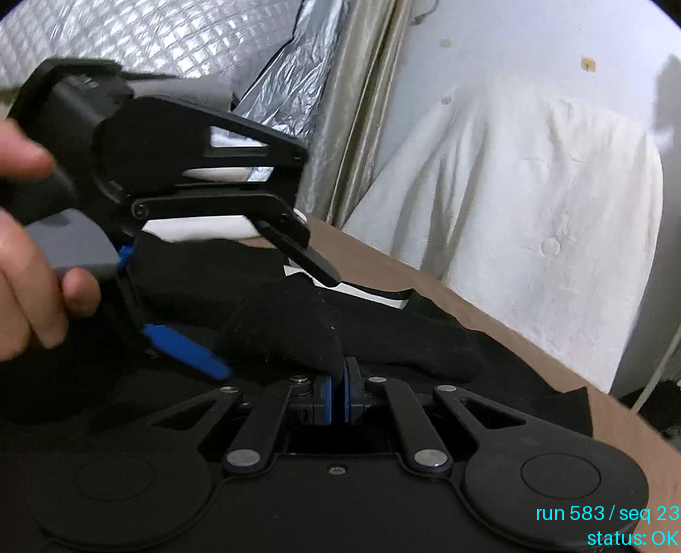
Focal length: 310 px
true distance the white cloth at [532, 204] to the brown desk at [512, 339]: 314 millimeters
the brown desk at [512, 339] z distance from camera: 422 millimeters
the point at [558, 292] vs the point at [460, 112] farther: the point at [460, 112]
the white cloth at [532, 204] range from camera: 545 millimeters
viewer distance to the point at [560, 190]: 509 millimeters
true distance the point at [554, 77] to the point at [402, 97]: 702 millimeters
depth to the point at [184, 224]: 405 millimeters
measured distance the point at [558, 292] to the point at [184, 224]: 670 millimeters
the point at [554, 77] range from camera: 476 millimeters
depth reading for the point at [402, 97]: 1073 millimeters
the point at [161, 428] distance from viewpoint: 63 millimeters
